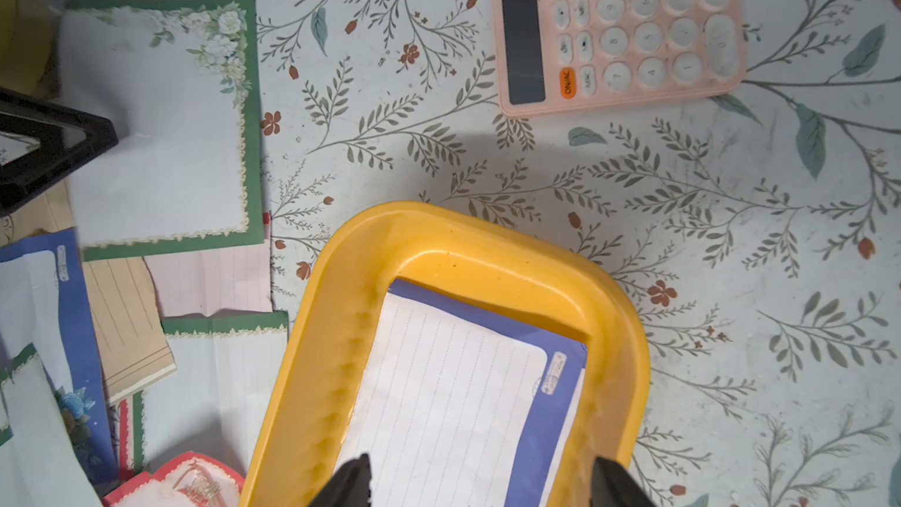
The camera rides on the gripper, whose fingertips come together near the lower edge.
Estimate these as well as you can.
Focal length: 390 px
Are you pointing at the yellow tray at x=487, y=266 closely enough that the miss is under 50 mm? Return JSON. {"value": true}
